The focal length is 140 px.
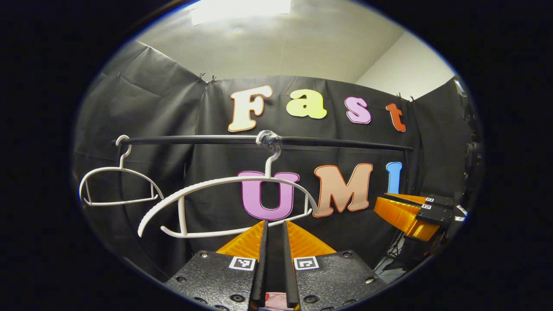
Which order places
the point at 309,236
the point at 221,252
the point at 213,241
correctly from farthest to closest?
1. the point at 213,241
2. the point at 309,236
3. the point at 221,252

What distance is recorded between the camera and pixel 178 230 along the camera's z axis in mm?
530

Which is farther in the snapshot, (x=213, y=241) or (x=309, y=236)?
(x=213, y=241)

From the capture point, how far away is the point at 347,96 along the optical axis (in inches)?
32.47

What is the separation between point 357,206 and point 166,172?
3.283ft

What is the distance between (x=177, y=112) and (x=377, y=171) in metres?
1.215

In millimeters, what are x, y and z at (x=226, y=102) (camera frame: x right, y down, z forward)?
(-321, -399, 781)

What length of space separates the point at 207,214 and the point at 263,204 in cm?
31.7

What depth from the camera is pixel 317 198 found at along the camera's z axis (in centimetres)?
60.4

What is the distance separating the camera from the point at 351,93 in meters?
0.838

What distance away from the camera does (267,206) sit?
25.57 inches

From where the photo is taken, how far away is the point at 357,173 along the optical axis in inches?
24.75

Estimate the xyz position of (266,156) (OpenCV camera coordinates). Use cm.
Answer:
(-4.9, -0.4, 68.3)

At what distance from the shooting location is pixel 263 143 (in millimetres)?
228

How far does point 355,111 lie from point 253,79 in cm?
74.5

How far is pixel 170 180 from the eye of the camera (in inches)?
21.59

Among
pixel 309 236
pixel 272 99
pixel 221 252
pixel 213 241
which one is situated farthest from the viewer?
pixel 272 99

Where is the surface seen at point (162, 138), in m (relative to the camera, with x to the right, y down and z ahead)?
(-0.212, -0.039, 0.192)

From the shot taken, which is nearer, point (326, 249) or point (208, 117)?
point (326, 249)

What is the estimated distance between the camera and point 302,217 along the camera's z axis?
608 millimetres

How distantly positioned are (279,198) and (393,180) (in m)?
0.692

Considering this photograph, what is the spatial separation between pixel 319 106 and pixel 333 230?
2.527 ft

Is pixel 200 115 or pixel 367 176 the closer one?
pixel 367 176
